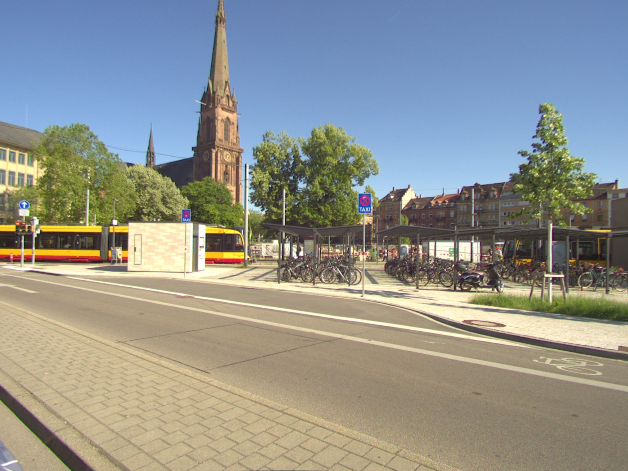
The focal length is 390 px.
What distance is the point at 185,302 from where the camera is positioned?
36.2 feet

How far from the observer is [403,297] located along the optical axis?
44.0 ft

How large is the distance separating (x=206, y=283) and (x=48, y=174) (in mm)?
58853

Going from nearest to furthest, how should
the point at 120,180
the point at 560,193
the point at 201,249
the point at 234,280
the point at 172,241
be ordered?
1. the point at 560,193
2. the point at 234,280
3. the point at 172,241
4. the point at 201,249
5. the point at 120,180

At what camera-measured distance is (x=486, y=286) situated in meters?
15.6

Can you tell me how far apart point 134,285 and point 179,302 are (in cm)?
578

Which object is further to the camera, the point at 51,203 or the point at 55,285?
the point at 51,203

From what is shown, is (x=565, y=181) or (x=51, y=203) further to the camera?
(x=51, y=203)

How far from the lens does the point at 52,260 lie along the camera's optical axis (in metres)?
33.8

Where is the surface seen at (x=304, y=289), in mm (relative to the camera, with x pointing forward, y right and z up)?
(14568, -379, -1965)

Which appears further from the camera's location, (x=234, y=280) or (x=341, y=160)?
(x=341, y=160)

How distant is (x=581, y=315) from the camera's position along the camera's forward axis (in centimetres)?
1014

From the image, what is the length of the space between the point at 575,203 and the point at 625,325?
11.7 feet

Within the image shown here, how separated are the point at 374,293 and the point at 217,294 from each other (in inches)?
225

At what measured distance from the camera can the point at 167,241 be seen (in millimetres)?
21736

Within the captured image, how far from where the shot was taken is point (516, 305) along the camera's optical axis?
11.6 metres

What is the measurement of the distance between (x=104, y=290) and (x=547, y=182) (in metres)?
14.7

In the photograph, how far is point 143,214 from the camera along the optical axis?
7652cm

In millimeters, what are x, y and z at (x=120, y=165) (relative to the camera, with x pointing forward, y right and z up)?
(65018, -33137, 11737)

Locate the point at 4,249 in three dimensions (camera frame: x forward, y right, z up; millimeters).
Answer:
(34081, -28310, -1209)

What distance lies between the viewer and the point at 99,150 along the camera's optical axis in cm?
6241

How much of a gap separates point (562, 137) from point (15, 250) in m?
41.2

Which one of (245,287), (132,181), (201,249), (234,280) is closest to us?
(245,287)
